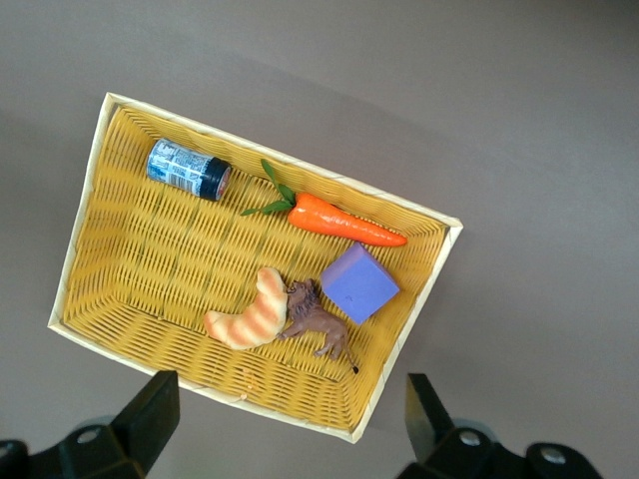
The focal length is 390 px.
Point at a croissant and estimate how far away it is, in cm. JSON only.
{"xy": [254, 328], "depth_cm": 46.4}
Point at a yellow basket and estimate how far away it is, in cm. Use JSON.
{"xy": [158, 254], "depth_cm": 48.4}
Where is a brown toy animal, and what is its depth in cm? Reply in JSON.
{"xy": [310, 316], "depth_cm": 46.7}
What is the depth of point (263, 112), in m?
0.452
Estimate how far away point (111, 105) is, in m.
0.390
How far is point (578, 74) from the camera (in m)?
0.440
